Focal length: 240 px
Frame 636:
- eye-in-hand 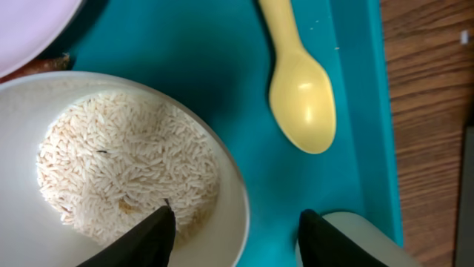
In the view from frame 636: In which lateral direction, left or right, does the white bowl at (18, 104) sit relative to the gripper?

left

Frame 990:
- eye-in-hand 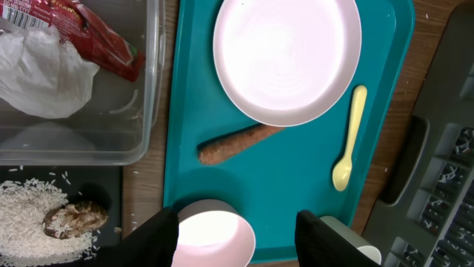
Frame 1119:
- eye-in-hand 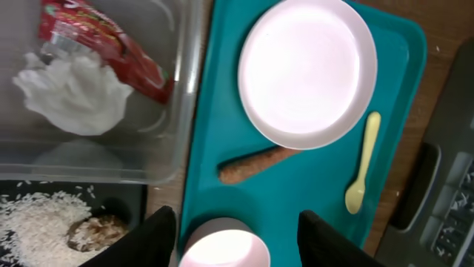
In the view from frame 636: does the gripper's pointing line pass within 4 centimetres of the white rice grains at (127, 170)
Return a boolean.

false

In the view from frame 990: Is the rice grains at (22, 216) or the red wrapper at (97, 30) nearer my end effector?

the red wrapper

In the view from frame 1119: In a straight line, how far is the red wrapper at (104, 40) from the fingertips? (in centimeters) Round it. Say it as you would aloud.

twenty-three centimetres

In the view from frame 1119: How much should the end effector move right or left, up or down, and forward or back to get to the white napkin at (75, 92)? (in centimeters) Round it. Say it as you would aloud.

left fifteen centimetres, up one centimetre and forward fourteen centimetres

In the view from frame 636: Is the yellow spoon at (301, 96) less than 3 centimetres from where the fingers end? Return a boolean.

false

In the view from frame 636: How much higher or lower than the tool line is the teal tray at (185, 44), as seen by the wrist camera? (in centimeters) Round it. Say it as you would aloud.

up six centimetres

